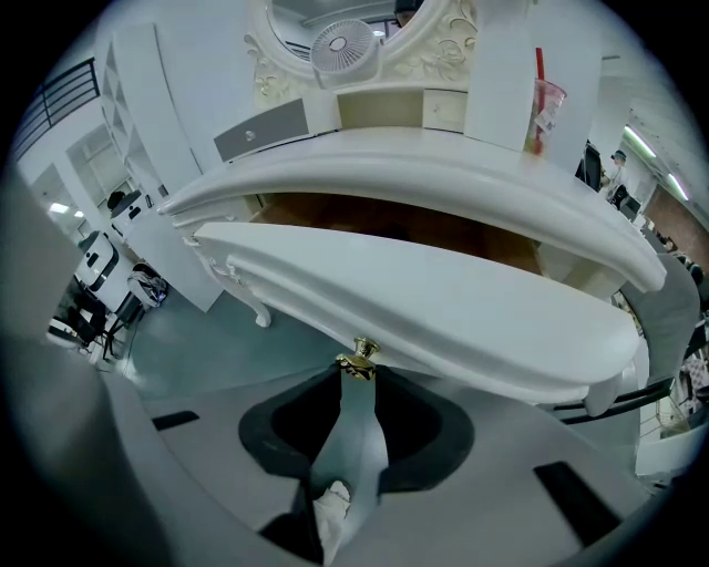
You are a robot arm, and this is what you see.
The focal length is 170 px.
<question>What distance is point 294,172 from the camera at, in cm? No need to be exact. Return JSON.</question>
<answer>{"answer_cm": 11}</answer>
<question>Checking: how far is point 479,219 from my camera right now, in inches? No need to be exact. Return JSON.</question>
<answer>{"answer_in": 3}</answer>
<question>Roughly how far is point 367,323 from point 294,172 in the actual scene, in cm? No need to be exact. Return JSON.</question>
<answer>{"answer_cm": 13}</answer>
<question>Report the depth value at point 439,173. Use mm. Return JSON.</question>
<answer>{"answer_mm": 74}</answer>
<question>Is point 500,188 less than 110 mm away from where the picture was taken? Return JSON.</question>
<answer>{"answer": true}</answer>
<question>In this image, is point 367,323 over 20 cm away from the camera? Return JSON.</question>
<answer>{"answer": false}</answer>
